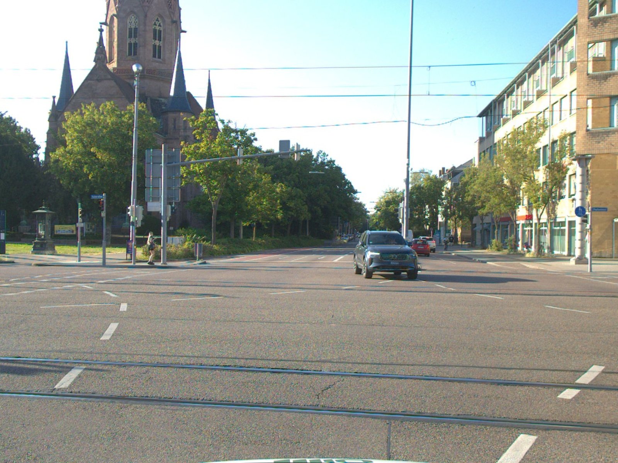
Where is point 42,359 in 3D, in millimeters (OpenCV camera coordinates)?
(-3232, 1484, 7485)

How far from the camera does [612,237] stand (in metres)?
50.5

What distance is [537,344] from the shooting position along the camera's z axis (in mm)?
8779

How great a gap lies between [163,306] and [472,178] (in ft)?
227

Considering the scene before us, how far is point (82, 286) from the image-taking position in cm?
1755

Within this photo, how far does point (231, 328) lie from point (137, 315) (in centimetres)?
225

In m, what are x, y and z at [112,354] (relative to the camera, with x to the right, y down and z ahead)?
(-2.44, 1.45, 7.66)

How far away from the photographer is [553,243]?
6155 centimetres

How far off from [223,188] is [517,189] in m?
28.4

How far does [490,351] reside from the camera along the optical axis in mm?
8212

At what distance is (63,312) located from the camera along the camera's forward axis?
36.8 ft

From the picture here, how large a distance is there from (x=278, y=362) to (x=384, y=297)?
8.28 metres

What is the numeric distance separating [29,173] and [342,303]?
68.5 metres

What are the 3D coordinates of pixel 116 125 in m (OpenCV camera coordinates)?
(-20.06, -10.45, 64.21)

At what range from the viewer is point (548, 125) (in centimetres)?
6177

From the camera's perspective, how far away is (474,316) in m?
11.7

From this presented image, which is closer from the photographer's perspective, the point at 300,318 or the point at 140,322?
the point at 140,322

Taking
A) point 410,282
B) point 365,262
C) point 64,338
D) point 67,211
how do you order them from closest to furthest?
point 64,338, point 410,282, point 365,262, point 67,211

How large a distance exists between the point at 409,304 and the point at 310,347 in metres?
6.09

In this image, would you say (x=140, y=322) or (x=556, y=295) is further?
(x=556, y=295)

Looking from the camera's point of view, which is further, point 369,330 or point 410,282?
point 410,282

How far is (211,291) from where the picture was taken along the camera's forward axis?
16390mm

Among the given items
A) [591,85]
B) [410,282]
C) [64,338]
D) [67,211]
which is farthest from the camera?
[67,211]
